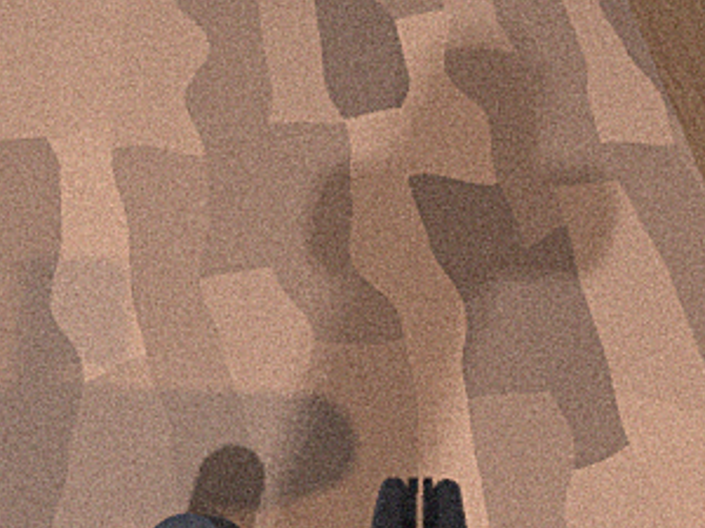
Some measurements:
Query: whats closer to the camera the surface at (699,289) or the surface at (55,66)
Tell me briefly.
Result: The surface at (699,289) is nearer the lens.
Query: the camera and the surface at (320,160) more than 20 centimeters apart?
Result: yes
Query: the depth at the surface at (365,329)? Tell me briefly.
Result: I'd estimate 31.7 centimeters.
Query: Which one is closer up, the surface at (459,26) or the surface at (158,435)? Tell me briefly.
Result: I'd say the surface at (158,435).
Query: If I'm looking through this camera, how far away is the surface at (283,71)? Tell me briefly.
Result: Approximately 40.0 centimeters.
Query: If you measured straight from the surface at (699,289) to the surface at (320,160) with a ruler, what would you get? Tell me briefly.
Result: Roughly 24.4 centimeters in a straight line.
